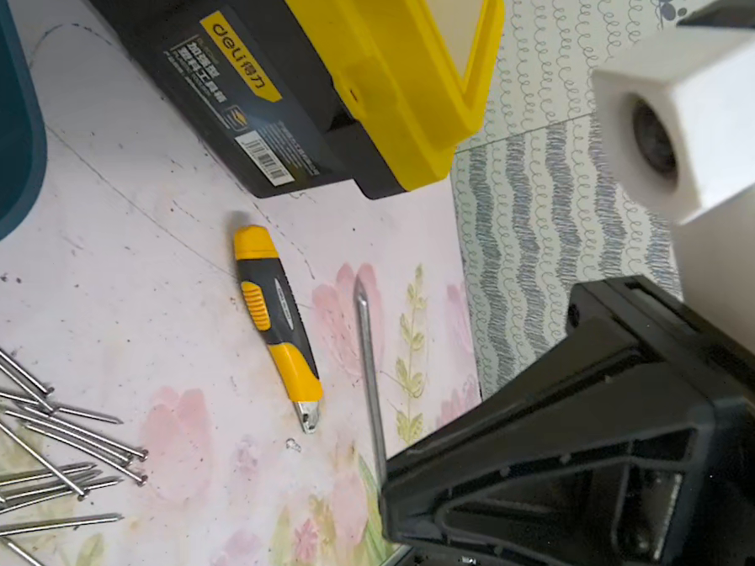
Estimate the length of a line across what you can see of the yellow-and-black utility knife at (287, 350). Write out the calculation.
Real size ≈ 15.6 cm
Edge pixels: (243, 228), (315, 425)
Size in pixels = √((315 − 243)² + (425 − 228)²) = 210 px
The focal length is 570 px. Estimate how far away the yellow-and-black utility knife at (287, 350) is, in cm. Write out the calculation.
Depth = focal length × real size ÷ size in pixels = 570 × 15.6 ÷ 210 = 42.3 cm
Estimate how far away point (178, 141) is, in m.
0.370
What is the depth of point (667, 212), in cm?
12.4
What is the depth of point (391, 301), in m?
0.580
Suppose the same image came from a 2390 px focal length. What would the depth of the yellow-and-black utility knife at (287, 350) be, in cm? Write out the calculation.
Depth = focal length × real size ÷ size in pixels = 2390 × 15.6 ÷ 210 = 177.5 cm
